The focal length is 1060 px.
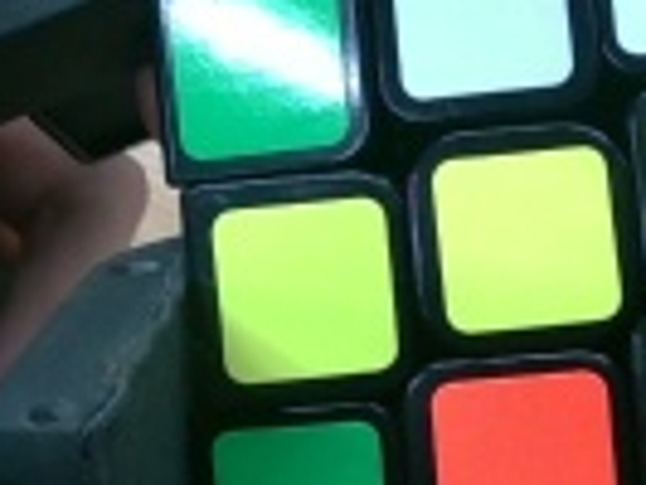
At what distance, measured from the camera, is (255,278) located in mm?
90

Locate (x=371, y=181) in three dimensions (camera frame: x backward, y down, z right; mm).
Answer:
(-89, -5, 4)

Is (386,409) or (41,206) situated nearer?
(386,409)

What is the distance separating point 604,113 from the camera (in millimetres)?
87

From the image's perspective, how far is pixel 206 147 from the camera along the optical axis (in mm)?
92

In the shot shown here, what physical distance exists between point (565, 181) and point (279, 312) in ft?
0.086

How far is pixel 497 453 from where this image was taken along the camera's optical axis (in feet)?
0.278

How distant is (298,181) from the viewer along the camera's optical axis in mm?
90

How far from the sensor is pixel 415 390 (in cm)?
8.6

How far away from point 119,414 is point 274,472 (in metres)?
0.020

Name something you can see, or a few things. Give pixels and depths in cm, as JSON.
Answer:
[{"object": "cube", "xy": [517, 303], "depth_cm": 8.6}]

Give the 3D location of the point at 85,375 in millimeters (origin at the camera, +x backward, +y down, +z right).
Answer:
(-74, 9, -16)

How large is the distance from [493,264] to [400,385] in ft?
0.041

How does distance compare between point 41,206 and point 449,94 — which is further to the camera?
point 41,206

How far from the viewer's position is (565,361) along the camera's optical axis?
0.085 m

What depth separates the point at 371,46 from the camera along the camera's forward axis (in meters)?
0.090
